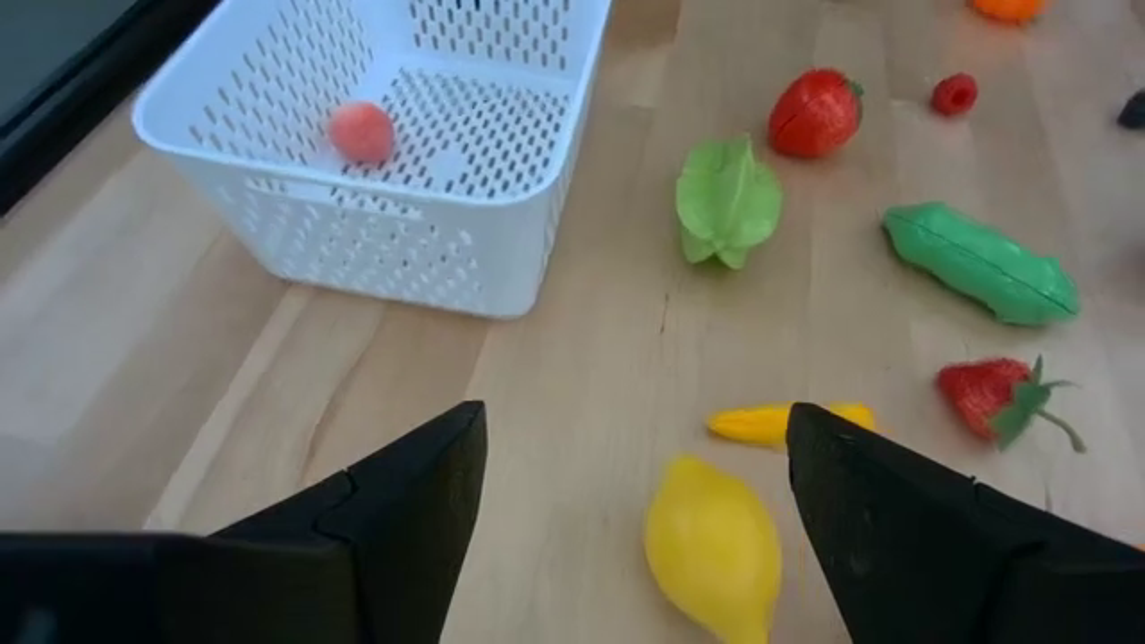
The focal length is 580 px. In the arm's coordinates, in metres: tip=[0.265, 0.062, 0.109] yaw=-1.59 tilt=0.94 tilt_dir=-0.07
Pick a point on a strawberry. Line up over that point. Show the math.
Strawberry: pixel (995, 390)
Spot straight below the gripper: (585, 561)
Gap right in the image ≈ 0.163 m
Gap up in the image ≈ 0.062 m
Image right, in the arm's axes = (cos(yaw), sin(yaw)) = (cos(-1.59), sin(-1.59)) = (-0.019, -1.000)
Image up, in the arm's axes = (-sin(yaw), cos(yaw)) = (1.000, -0.019)
Move = gap right × image right + gap up × image up = 0.163 × (-0.019, -1.000) + 0.062 × (1.000, -0.019) = (0.059, -0.164) m
Goal = tip + move = (0.265, 0.062) + (0.059, -0.164) = (0.324, -0.102) m
Distance to move = √(0.059² + (-0.164)²) = 0.174 m
Lined up to begin with (within 0.02 m)? 0.174 ≥ 0.02, so no
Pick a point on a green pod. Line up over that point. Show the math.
Green pod: pixel (1015, 279)
Spot straight below the gripper: (585, 561)
Gap right in the image ≈ 0.194 m
Gap up in the image ≈ 0.118 m
Image right, in the arm's axes = (cos(yaw), sin(yaw)) = (cos(-1.59), sin(-1.59)) = (-0.019, -1.000)
Image up, in the arm's axes = (-sin(yaw), cos(yaw)) = (1.000, -0.019)
Move = gap right × image right + gap up × image up = 0.194 × (-0.019, -1.000) + 0.118 × (1.000, -0.019) = (0.114, -0.196) m
Goal = tip + move = (0.265, 0.062) + (0.114, -0.196) = (0.379, -0.134) m
Distance to move = √(0.114² + (-0.196)²) = 0.227 m
Lined up to begin with (within 0.02 m)? 0.227 ≥ 0.02, so no
